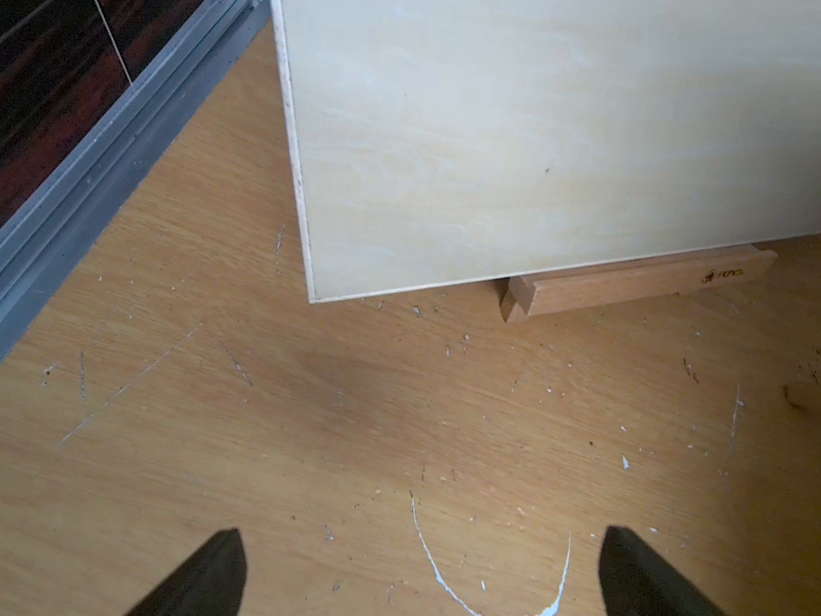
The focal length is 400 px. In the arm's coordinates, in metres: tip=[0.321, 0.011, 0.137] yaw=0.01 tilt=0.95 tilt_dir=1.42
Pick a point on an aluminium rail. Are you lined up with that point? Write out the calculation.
Aluminium rail: at (19, 245)
Where the gripper would land if lowered vertically: (358, 542)
Error right in the picture ≈ -0.243 m
Error up in the picture ≈ 0.172 m
Picture right, in the arm's axes = (cos(yaw), sin(yaw)) = (cos(0.01), sin(0.01)) = (1.000, 0.010)
Picture up, in the arm's axes = (-sin(yaw), cos(yaw)) = (-0.010, 1.000)
Move = error right · picture right + error up · picture up = -0.243 · (1.000, 0.010) + 0.172 · (-0.010, 1.000) = (-0.245, 0.170) m
Target = tip + move = (0.321, 0.011) + (-0.245, 0.170) = (0.076, 0.181) m
Distance to move = √((-0.245)² + 0.170²) = 0.298 m
Lined up (within 0.02 m)? 0.298 ≥ 0.02, so no
